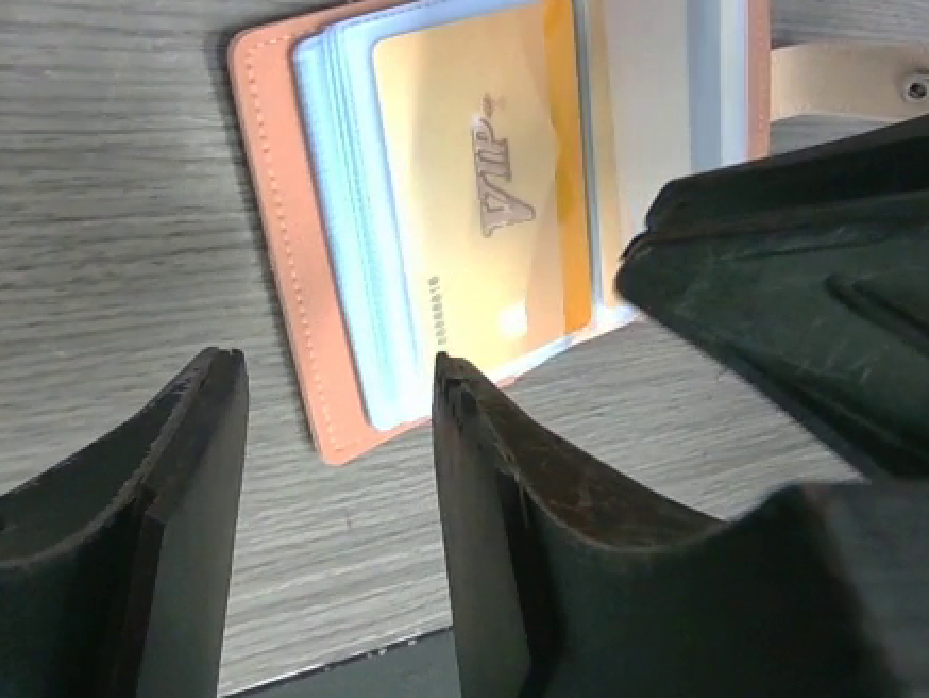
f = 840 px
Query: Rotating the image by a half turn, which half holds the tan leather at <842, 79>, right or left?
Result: left
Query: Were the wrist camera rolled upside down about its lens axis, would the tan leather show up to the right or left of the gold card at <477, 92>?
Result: left
